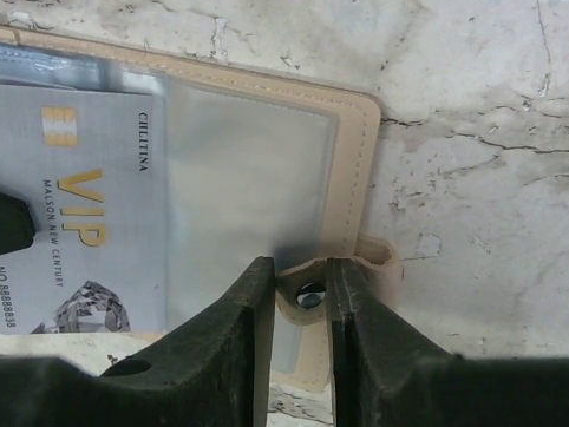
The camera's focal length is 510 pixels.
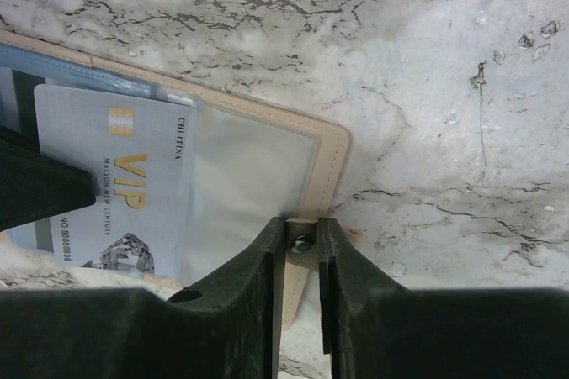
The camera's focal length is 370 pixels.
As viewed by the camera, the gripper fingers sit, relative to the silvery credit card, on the right.
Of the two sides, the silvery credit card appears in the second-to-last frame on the left.
